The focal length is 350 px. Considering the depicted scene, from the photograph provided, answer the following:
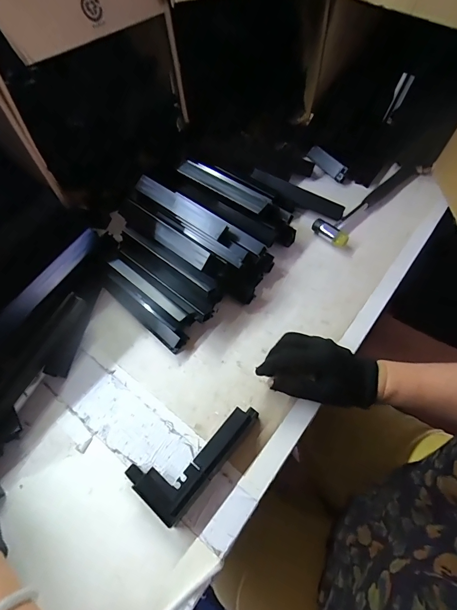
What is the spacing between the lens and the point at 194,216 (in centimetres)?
49.6

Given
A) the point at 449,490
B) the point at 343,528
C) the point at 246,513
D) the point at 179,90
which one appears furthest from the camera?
the point at 179,90

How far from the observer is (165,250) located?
1.577 feet

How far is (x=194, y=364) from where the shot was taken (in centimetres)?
47.2

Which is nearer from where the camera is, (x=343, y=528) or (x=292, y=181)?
(x=343, y=528)

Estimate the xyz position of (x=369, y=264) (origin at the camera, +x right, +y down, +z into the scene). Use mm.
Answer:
(226, -65, 557)

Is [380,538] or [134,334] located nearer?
[380,538]

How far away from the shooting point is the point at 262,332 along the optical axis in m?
0.492

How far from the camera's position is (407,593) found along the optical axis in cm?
21.9

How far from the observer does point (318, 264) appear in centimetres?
54.8

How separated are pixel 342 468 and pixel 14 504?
0.455 metres

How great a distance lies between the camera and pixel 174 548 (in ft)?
1.200

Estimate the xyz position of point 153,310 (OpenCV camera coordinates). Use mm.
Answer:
(-103, 8, 479)

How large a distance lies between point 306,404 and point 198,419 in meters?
0.135

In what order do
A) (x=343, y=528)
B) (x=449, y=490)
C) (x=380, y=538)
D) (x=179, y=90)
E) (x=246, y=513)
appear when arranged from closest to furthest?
(x=449, y=490) → (x=380, y=538) → (x=246, y=513) → (x=343, y=528) → (x=179, y=90)

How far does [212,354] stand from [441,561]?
315mm

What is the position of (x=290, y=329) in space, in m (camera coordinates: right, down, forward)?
(0.087, 0.034, 0.487)

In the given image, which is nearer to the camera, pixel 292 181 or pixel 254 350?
pixel 254 350

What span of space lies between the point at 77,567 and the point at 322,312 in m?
0.420

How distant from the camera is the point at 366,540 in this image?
338mm

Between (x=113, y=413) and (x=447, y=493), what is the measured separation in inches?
14.34

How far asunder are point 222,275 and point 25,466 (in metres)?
0.341

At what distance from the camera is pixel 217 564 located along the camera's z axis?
35.5cm
